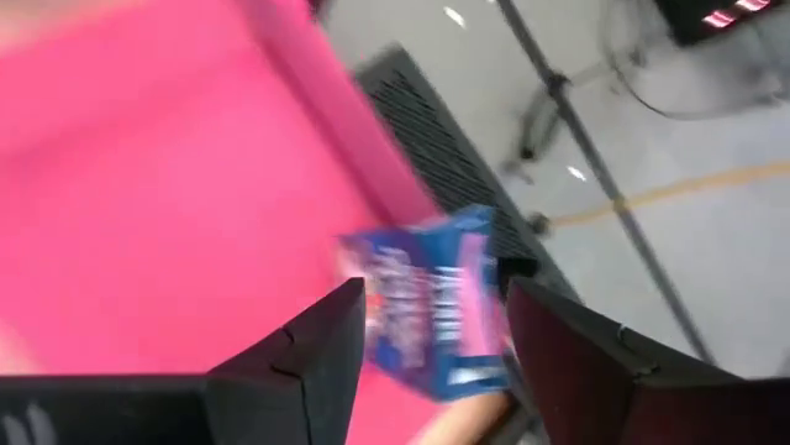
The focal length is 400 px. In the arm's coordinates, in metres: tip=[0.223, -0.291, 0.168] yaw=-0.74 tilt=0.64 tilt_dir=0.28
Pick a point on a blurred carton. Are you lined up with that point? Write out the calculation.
Blurred carton: pixel (425, 314)
Going straight down, the gripper lands at: (320, 294)
Error right in the image ≈ 0.022 m
Error up in the image ≈ -0.007 m
Image right, in the arm's axes = (cos(yaw), sin(yaw)) = (cos(-0.74), sin(-0.74)) = (0.738, -0.674)
Image up, in the arm's axes = (-sin(yaw), cos(yaw)) = (0.674, 0.738)
Move = error right × image right + error up × image up = 0.022 × (0.738, -0.674) + (-0.007) × (0.674, 0.738) = (0.012, -0.020) m
Target = tip + move = (0.223, -0.291) + (0.012, -0.020) = (0.235, -0.311) m
Length of the move = √(0.012² + (-0.020)²) = 0.023 m
Lined up (within 0.02 m)? 0.023 ≥ 0.02, so no
